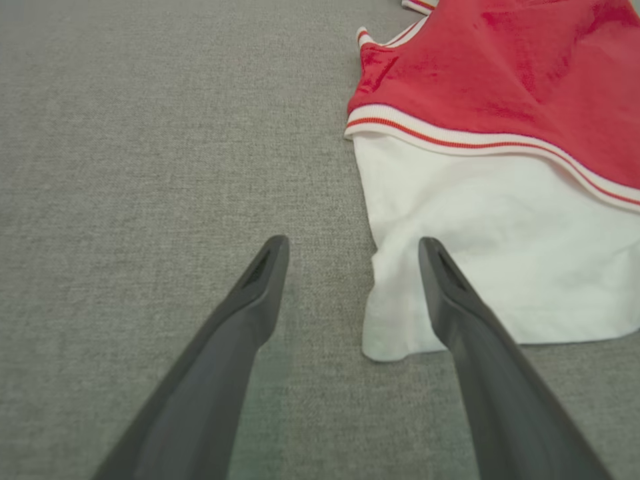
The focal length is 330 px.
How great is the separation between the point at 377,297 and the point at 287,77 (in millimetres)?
144

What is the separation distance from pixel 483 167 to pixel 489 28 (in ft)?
0.365

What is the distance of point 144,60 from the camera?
0.196m

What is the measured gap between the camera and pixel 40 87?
0.180 meters

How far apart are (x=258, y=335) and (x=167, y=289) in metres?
0.050

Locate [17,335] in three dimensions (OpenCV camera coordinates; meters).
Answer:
(-0.098, 0.031, 0.109)

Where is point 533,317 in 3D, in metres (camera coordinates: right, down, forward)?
(0.078, 0.028, 0.114)

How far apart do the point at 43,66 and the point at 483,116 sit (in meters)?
0.256

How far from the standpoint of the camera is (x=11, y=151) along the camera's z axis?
151 mm

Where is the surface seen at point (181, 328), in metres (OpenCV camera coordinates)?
(-0.046, 0.029, 0.112)

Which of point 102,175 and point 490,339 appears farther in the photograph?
point 102,175

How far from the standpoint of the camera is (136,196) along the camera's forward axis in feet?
0.451

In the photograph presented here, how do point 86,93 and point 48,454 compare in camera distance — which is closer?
point 48,454

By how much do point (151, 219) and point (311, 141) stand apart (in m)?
0.078

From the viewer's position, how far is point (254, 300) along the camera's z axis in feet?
0.271

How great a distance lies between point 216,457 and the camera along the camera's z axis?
6.5cm

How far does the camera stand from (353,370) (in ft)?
0.352

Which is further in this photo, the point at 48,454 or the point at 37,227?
the point at 37,227

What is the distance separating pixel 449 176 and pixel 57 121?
0.622 feet

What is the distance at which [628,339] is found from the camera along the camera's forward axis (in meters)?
0.114

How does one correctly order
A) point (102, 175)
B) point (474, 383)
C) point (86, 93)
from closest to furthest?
point (474, 383)
point (102, 175)
point (86, 93)

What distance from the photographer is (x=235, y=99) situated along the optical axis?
0.573 feet

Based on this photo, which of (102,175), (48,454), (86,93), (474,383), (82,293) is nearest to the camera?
(474,383)
